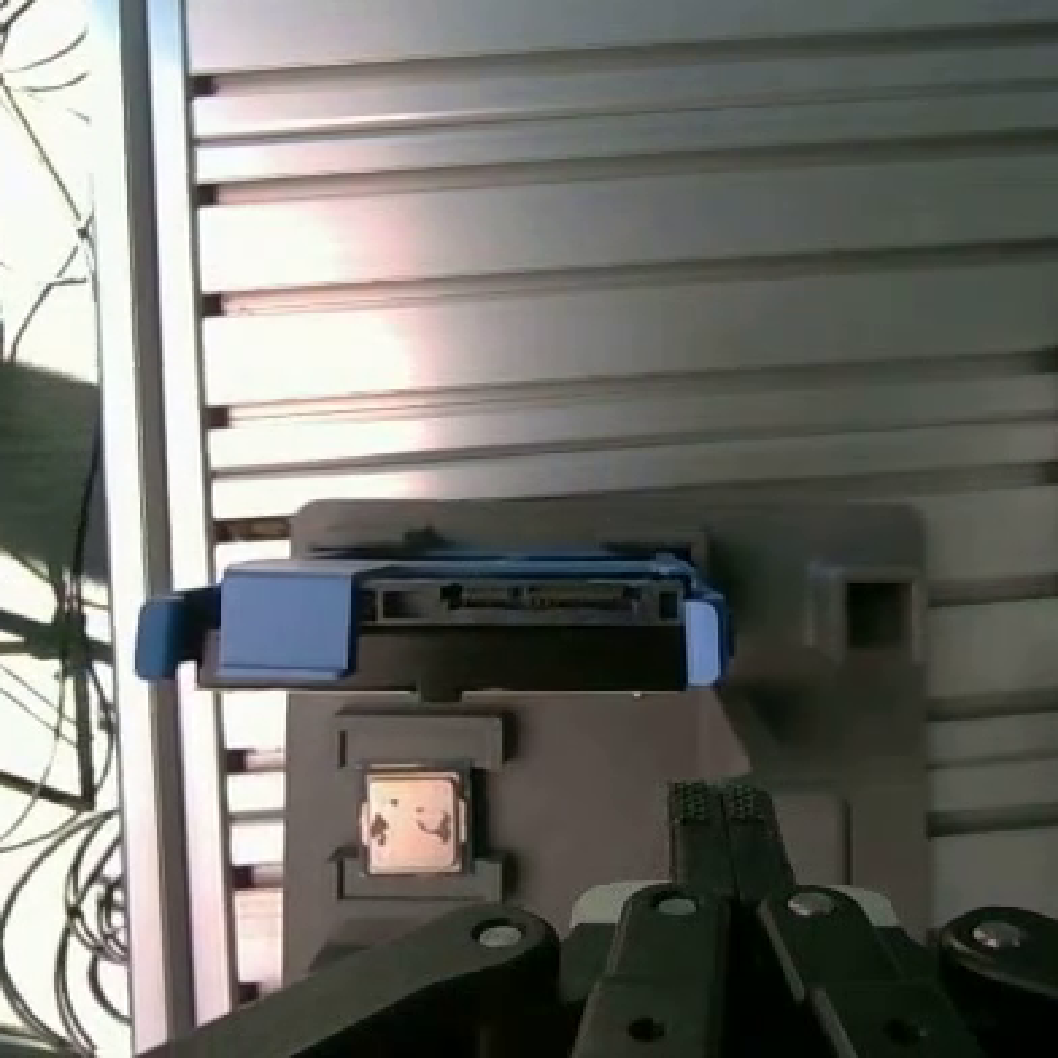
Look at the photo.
Q1. Before I do anything, I need to know how wide the small square chip is. Answer in mm. No need to be exact. Answer in JSON.
A1. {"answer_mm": 34}

Q2. Tell me the distance from the viewpoint to the small square chip. Answer in mm. No need to be exact. Answer in JSON.
A2. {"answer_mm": 349}

